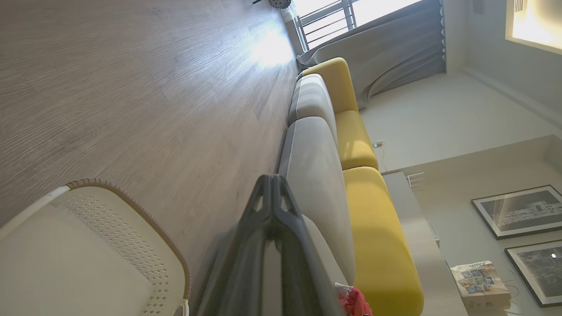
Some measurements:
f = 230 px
In camera coordinates, the point at [160, 130] has a depth of 65.8 cm.
From the camera's viewpoint, the farther of the point at [150, 203] and the point at [332, 142] is the point at [332, 142].
In this image, the depth of the point at [396, 299] is roughly 115.4 cm.
The photo places the point at [393, 80] at a depth of 364.1 cm.
